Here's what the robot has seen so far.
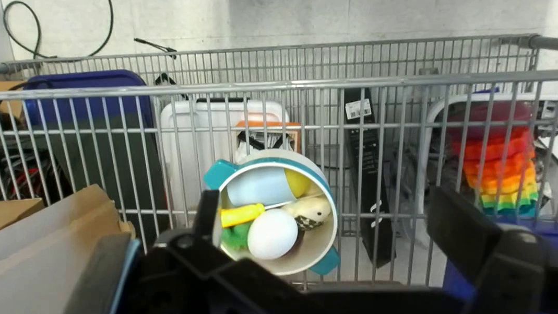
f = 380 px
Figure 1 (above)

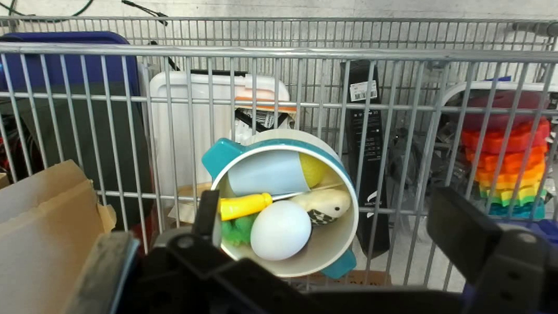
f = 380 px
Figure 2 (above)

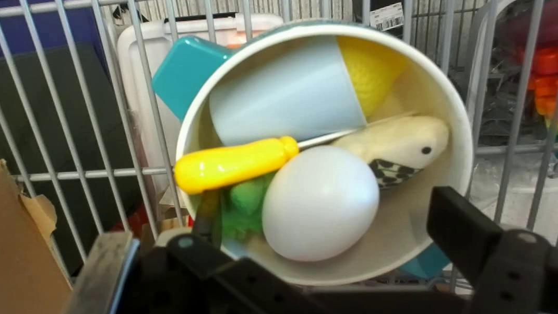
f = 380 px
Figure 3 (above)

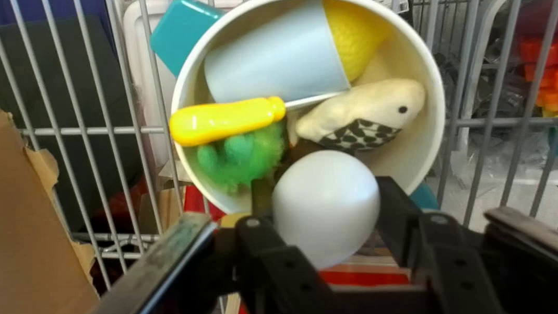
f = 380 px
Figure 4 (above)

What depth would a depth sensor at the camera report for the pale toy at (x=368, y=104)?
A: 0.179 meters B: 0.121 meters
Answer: A: 0.179 meters
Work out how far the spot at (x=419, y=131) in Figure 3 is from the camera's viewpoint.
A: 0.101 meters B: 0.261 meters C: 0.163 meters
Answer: C: 0.163 meters
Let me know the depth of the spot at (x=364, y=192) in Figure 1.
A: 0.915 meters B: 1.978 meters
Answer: A: 0.915 meters
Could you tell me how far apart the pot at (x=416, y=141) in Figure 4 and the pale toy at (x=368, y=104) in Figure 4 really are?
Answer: 0.030 meters
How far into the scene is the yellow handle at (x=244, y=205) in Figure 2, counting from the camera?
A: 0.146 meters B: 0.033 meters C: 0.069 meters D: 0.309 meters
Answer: D: 0.309 meters
